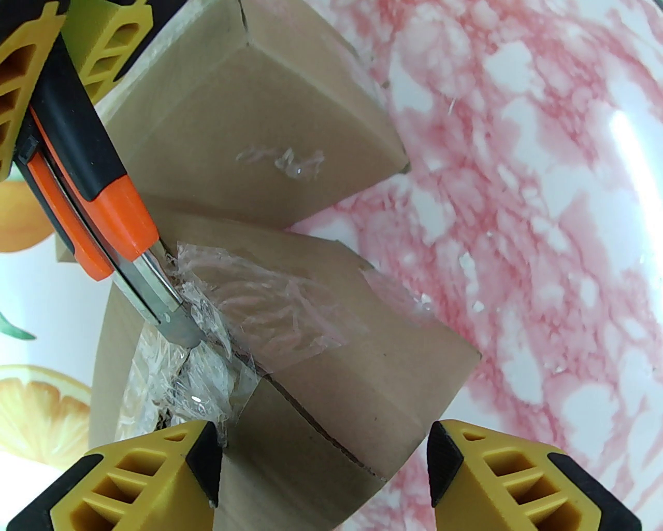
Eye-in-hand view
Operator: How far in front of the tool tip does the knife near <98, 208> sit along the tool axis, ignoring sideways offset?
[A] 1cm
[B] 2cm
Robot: A
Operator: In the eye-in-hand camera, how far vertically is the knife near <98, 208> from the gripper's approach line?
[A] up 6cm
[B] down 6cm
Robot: A
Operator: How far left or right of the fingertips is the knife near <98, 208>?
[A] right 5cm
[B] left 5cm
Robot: B
